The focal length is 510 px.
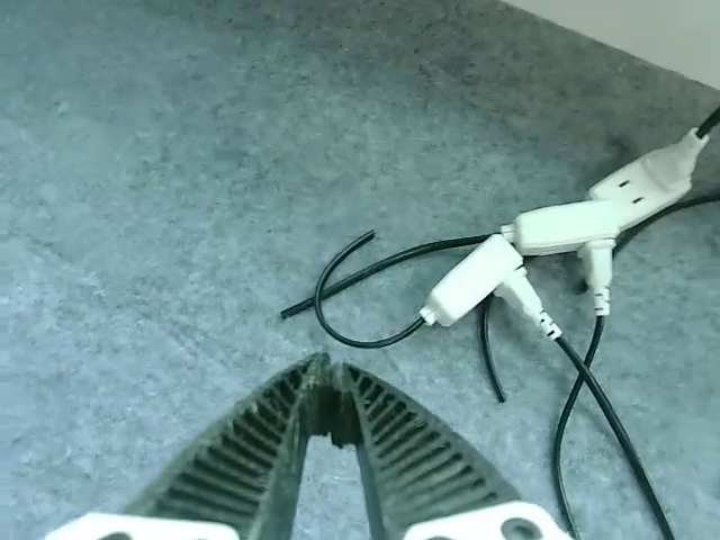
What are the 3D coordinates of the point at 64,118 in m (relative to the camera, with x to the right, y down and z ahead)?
(-0.188, -0.093, 0.310)

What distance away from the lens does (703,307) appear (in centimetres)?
27.6

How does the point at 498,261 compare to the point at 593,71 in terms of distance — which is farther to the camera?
the point at 593,71

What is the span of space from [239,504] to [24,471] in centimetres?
23.5

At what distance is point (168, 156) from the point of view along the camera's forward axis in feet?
0.991

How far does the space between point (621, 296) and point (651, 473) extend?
9.0 cm

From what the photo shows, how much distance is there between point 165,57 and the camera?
0.324 metres

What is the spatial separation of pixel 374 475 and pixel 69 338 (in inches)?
9.58

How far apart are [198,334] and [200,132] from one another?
124 millimetres

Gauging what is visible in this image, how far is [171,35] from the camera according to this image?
0.329 metres

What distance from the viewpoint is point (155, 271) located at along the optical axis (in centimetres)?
28.0

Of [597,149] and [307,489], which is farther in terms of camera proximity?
[597,149]

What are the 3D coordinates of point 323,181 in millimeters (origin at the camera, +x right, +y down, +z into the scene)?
(-29, -53, 298)

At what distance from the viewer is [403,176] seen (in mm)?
299

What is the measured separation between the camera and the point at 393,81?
0.318 m

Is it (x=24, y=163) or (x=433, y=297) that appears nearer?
(x=433, y=297)

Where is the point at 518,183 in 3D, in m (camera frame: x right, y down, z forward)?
(0.085, -0.051, 0.297)

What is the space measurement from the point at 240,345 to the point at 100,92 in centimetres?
18.6

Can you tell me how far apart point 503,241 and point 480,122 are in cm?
9.5

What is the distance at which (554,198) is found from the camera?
295mm

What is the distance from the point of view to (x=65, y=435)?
0.255 metres
